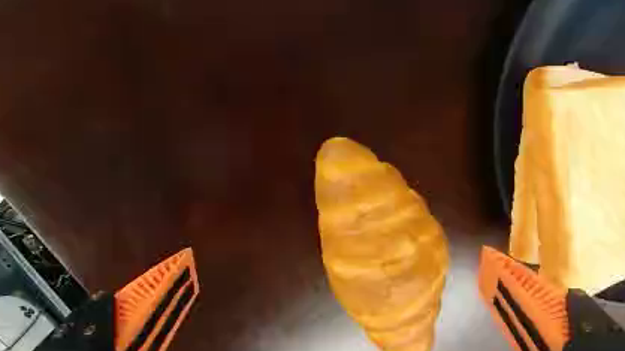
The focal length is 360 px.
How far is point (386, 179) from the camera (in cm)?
18.3
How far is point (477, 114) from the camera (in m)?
0.216
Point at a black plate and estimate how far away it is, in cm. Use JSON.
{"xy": [624, 5], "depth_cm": 21.1}
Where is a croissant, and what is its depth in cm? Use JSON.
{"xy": [380, 238], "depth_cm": 17.6}
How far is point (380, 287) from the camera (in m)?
0.178
